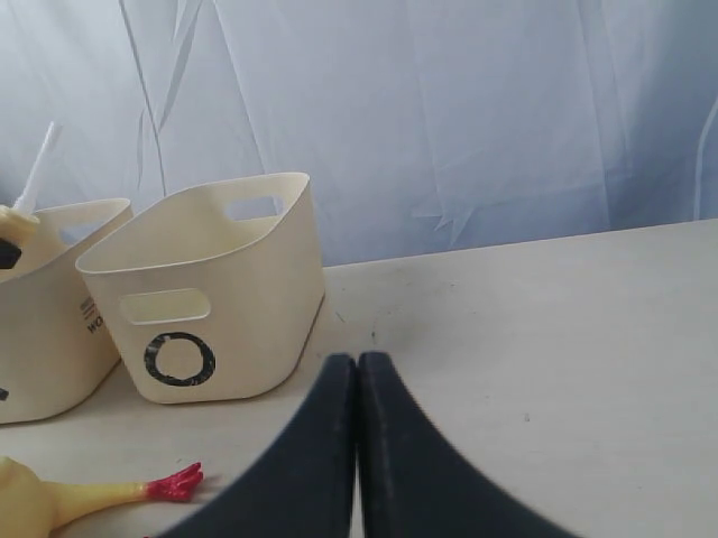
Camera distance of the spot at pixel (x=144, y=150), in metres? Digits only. 0.857
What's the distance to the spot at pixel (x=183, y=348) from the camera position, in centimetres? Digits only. 47.0
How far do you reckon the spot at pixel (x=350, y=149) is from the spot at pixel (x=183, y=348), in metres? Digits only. 0.428
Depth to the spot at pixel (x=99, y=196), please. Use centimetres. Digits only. 90.4
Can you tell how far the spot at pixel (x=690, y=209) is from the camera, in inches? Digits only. 30.5
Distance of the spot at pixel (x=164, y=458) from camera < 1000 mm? yep
